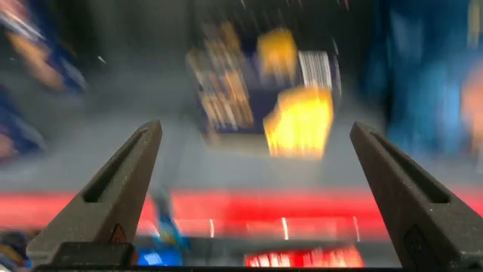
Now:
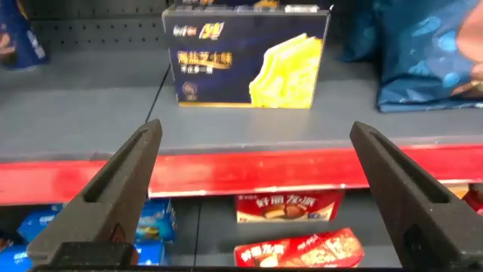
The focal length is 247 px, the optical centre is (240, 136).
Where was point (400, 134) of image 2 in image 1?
hidden
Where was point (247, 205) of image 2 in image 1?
hidden
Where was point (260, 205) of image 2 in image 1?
hidden
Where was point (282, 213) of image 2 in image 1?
hidden
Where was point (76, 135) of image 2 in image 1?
hidden
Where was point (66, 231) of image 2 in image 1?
on the gripper
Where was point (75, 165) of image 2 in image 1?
hidden
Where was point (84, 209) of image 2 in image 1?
on the gripper
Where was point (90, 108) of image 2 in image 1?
hidden
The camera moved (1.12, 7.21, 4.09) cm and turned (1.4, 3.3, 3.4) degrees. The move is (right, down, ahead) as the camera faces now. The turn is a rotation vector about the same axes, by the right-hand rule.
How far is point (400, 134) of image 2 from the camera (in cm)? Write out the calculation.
In image 1: hidden, so can't triangulate
Estimated depth ≈ 26.9 cm
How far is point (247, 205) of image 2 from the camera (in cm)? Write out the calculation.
In image 1: hidden, so can't triangulate
Estimated depth ≈ 62.5 cm
